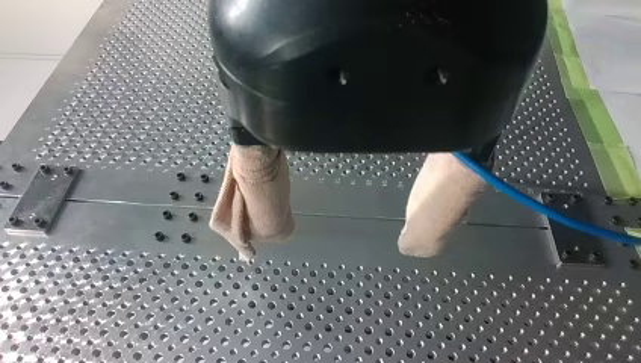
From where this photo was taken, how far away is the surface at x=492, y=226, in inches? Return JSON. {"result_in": 21.2}
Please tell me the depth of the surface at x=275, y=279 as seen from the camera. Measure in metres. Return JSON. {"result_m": 0.492}
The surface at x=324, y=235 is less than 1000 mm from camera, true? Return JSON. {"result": true}
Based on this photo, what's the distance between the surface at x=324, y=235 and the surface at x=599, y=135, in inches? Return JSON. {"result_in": 16.3}
